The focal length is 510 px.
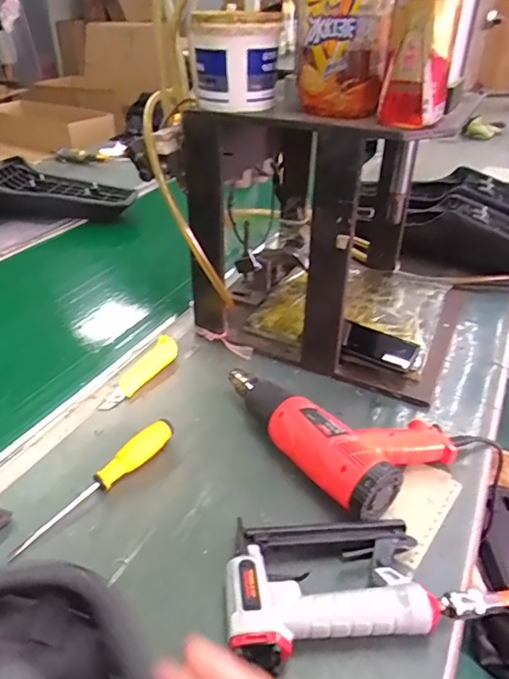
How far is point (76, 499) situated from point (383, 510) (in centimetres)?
35.6

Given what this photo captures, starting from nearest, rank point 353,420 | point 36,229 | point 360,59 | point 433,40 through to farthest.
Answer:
point 433,40
point 360,59
point 353,420
point 36,229

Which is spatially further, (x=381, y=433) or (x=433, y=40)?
(x=381, y=433)

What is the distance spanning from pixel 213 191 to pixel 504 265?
68.3 centimetres

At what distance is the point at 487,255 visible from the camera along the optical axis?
1.07 m

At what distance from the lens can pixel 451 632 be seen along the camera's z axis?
49.7cm

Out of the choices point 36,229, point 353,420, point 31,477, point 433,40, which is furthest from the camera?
point 36,229

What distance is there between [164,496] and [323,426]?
208 mm

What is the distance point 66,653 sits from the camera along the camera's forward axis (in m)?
0.22

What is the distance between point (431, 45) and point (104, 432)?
61.7cm

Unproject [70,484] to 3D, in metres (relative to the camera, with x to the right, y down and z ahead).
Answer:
(-0.227, 0.177, 0.627)

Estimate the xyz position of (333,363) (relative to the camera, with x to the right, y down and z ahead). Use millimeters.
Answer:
(122, 37, 799)

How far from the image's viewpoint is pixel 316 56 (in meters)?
0.60

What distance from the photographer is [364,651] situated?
48.1cm

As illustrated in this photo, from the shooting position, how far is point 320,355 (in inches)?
31.52

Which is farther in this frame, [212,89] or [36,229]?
[36,229]

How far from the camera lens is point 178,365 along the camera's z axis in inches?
33.14

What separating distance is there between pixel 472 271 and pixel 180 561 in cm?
88.0

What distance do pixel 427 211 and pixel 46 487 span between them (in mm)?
1005

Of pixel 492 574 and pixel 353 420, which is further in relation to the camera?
pixel 492 574

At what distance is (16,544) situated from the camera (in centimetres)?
55.4

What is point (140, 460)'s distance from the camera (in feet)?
2.12

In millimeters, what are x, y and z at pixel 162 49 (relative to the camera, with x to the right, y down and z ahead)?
(-133, -418, 707)
